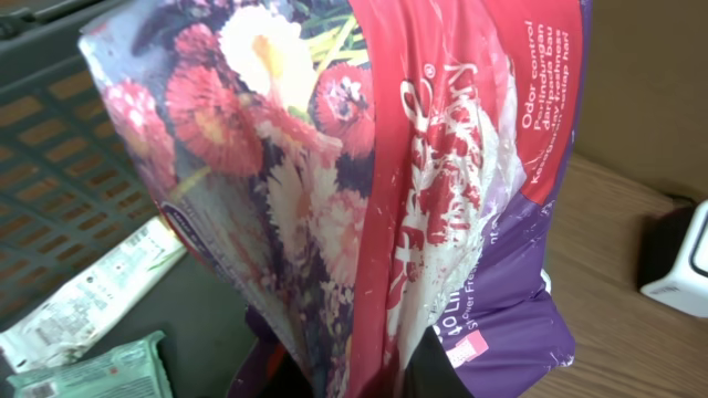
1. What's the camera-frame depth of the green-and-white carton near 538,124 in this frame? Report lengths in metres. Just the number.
Not in the image.
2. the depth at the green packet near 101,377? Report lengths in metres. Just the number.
0.350
